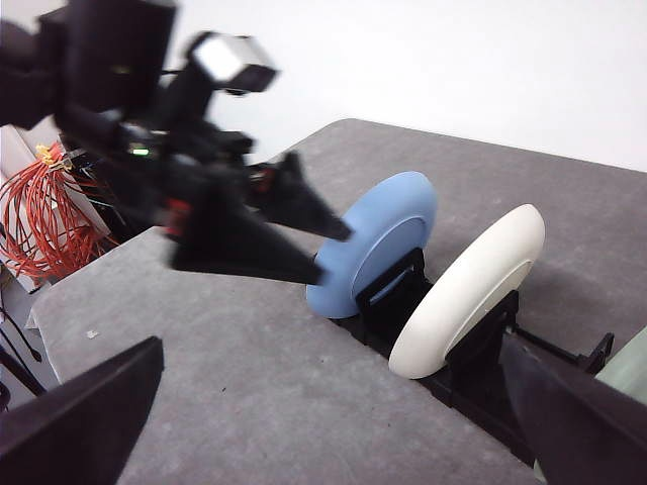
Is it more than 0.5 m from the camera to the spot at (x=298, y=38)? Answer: Yes
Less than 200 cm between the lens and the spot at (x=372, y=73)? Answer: Yes
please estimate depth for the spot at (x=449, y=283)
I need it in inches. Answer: 13.5 in
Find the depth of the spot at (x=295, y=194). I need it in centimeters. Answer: 32.5 cm
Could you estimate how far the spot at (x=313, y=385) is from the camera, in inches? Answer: 20.3 in
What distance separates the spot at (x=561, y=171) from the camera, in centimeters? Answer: 72.9 cm
